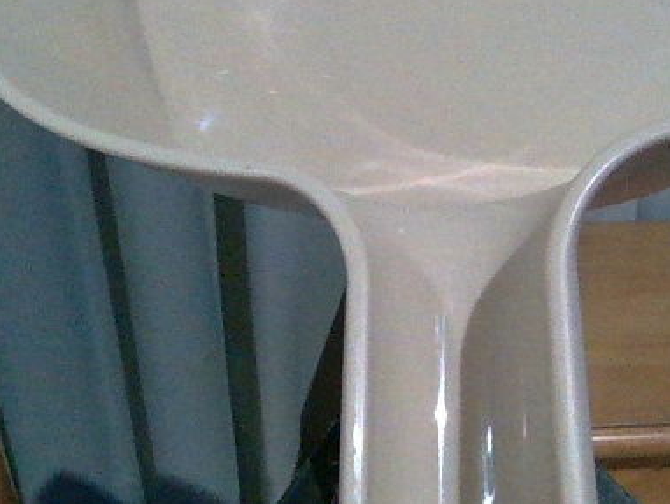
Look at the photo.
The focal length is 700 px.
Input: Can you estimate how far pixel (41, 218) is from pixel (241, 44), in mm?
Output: 642 mm
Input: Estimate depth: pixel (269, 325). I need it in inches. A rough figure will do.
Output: 31 in
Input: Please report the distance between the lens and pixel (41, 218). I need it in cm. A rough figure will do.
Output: 77 cm
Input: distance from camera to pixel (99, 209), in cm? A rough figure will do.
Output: 77 cm
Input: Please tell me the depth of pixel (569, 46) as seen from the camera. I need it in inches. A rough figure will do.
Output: 7 in
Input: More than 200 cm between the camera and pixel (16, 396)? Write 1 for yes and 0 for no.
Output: 0
